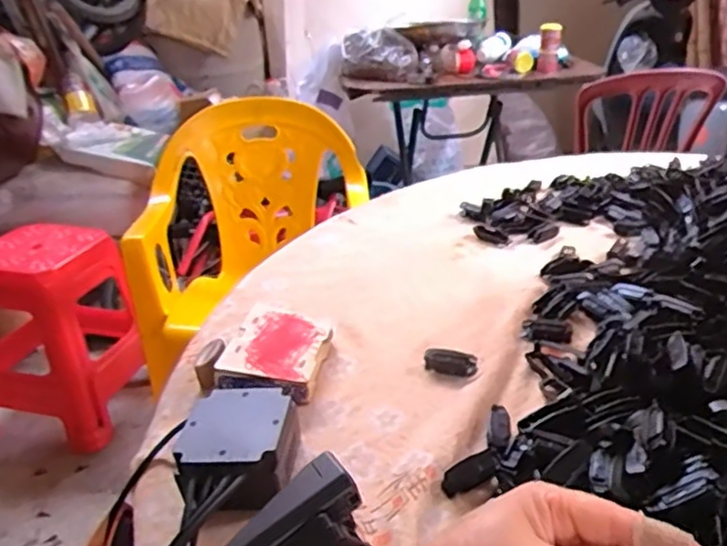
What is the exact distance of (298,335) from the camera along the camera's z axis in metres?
0.60

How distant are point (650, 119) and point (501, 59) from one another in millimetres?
747

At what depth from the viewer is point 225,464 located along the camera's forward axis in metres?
0.44

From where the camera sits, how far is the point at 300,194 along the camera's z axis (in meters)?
1.79

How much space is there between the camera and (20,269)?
1.56 m

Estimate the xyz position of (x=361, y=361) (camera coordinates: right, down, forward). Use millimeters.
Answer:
(-1, 86, 612)

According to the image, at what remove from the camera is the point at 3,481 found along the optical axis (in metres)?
1.64

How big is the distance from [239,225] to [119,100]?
1110 mm

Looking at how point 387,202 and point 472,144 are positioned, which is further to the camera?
point 472,144

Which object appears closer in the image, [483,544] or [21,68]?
[483,544]

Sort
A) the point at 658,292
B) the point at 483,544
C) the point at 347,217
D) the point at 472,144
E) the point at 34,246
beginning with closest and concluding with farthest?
the point at 483,544
the point at 658,292
the point at 347,217
the point at 34,246
the point at 472,144

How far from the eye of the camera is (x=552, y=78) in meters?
2.13

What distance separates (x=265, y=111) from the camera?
171.0 cm

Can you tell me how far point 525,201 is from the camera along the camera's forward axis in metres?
0.90

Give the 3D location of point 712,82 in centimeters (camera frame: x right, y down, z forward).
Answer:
(92.1, -50.1, 161.2)

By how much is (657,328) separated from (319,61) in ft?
6.07

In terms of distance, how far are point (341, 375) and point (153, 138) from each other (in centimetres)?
200.1

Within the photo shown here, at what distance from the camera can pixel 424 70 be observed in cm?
211.8

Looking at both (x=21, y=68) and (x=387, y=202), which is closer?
(x=387, y=202)

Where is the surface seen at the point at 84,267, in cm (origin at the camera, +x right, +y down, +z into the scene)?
(-70.5, -1.3, 162.8)

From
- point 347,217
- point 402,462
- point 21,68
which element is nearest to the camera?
point 402,462

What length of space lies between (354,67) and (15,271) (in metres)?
1.21

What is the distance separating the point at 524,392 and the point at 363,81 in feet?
5.75
